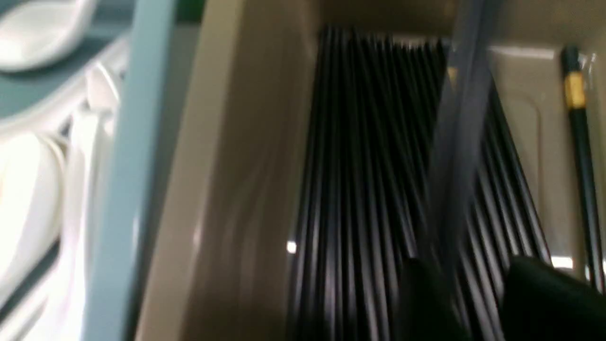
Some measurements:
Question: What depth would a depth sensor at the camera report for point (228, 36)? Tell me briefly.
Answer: From where the picture was taken, point (228, 36) is about 0.153m away.

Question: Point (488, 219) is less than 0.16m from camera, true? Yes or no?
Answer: no

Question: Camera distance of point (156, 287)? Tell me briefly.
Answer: The estimated depth of point (156, 287) from the camera is 0.130m.

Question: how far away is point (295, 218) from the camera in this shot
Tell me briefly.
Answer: Point (295, 218) lies at roughly 0.228m from the camera.

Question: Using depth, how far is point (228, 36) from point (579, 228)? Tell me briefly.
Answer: The real-world distance between point (228, 36) and point (579, 228) is approximately 0.198m.

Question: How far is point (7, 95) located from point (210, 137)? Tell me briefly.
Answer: The 3D distance between point (7, 95) and point (210, 137) comes to 0.165m.

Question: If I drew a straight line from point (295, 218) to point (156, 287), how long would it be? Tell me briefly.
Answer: The segment joining point (295, 218) and point (156, 287) has a length of 0.106m.

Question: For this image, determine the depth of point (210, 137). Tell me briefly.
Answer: The distance between the lens and point (210, 137) is 0.143m.

